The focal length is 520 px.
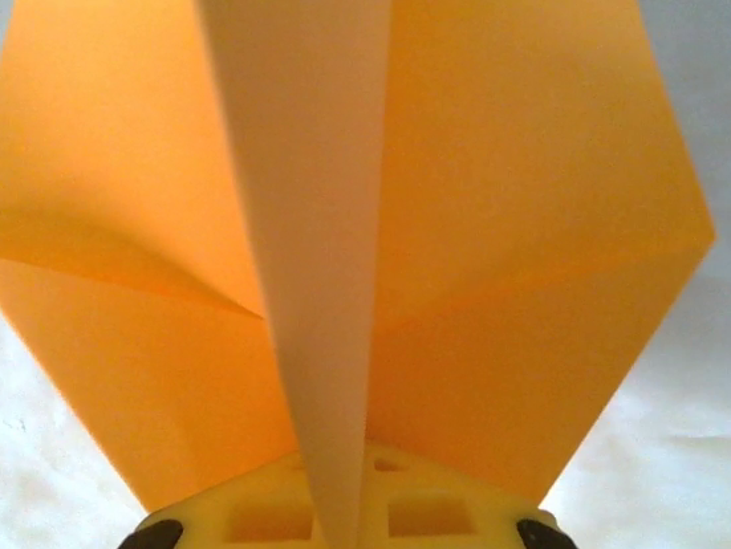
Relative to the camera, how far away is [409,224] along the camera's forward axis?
0.233 feet

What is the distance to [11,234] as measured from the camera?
0.07m

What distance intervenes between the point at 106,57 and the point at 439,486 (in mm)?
73

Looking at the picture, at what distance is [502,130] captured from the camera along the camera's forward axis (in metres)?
0.07

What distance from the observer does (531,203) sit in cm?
7.3

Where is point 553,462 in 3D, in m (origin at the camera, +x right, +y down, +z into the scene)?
(0.031, 0.031, 0.087)

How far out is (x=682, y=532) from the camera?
132mm

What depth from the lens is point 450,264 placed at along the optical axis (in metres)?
0.07

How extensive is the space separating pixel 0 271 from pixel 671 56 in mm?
132

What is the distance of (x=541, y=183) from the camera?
7.3 cm

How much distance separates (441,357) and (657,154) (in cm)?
4.3

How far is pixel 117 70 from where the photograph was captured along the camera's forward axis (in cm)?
6.7

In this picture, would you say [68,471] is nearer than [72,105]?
No

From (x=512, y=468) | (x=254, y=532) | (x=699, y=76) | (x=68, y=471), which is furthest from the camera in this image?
(x=68, y=471)

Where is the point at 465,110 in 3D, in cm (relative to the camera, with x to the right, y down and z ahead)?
(1.3, -2.2, 7.1)

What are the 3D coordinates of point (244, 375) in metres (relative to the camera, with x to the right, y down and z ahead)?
(-0.017, 0.014, 0.074)

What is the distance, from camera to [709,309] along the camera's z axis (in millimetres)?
121

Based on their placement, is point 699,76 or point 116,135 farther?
point 699,76

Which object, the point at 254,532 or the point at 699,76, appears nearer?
the point at 254,532

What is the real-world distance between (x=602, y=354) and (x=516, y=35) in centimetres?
4.8

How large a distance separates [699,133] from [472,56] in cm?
7.3

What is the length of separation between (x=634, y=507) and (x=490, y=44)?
0.12 meters

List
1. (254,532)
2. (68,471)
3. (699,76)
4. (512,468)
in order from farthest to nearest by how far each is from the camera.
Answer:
(68,471) > (699,76) > (512,468) > (254,532)
